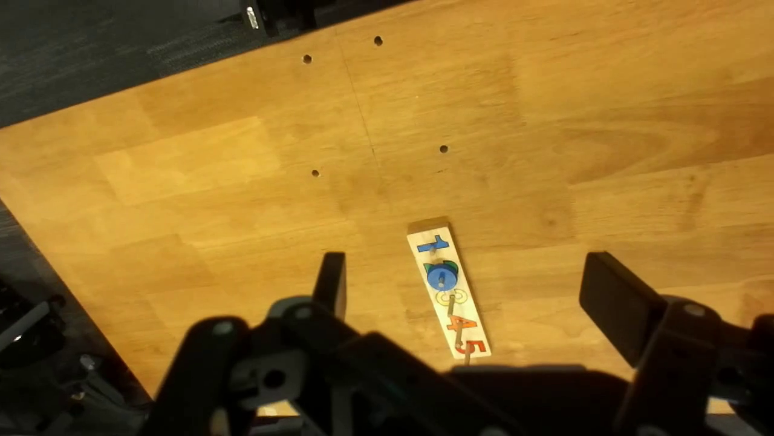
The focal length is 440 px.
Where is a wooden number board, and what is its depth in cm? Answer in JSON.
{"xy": [431, 243], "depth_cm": 53.9}
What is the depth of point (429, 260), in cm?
55.1
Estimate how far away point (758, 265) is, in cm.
47.4
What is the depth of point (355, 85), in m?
0.47
